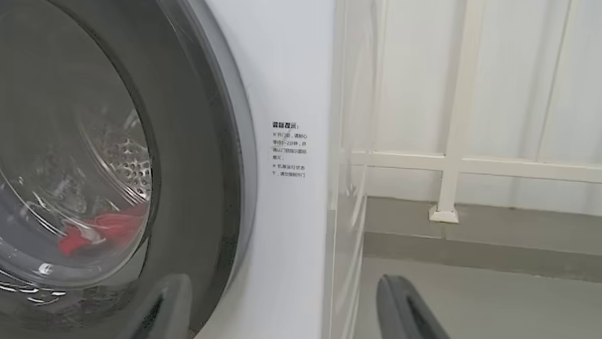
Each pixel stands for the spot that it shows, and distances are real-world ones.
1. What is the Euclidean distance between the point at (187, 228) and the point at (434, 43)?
approx. 113.4 centimetres
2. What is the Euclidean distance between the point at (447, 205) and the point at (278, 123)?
approx. 106.1 centimetres
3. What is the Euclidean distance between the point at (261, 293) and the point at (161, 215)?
approx. 12.5 centimetres
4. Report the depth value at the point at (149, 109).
approx. 39.7 centimetres
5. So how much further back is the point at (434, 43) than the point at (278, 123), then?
approx. 96.6 centimetres
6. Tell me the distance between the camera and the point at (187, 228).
approx. 40.9 centimetres
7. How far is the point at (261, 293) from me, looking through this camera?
approx. 46.4 centimetres
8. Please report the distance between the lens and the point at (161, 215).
approx. 42.2 centimetres
